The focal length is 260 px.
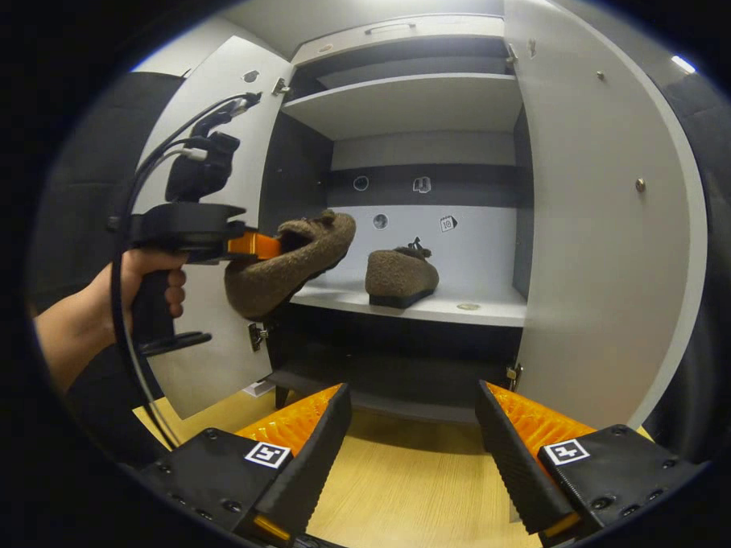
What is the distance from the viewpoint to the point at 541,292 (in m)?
0.257

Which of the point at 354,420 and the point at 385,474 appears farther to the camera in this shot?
the point at 354,420

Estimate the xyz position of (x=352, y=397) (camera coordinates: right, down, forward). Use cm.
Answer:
(-3.3, 25.2, 41.8)

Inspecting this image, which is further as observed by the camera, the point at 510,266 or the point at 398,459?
the point at 510,266

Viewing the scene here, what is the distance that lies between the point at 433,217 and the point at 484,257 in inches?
6.76

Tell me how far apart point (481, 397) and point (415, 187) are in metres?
0.611

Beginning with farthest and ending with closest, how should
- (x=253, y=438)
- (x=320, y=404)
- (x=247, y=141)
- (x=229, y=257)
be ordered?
(x=247, y=141) > (x=229, y=257) > (x=320, y=404) > (x=253, y=438)

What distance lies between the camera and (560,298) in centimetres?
20.3

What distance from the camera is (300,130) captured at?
550mm

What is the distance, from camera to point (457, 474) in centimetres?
29.5

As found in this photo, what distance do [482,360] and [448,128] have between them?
67.7 centimetres

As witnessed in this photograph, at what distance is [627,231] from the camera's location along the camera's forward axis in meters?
0.095

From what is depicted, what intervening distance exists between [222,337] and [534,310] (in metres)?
0.492

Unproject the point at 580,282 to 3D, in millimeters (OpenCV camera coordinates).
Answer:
(182, 6, 164)

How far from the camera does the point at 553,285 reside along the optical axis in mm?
223

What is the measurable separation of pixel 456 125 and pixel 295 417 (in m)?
0.716

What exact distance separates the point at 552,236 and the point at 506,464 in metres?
0.263

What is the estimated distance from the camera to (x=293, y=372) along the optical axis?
502mm

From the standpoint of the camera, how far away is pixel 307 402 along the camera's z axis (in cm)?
12.1

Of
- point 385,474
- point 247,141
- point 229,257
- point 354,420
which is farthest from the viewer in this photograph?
point 354,420

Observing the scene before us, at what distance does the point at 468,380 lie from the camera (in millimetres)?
448

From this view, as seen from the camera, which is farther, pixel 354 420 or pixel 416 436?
pixel 354 420

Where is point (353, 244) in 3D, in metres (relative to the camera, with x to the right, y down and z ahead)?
(-0.034, -0.094, 0.717)
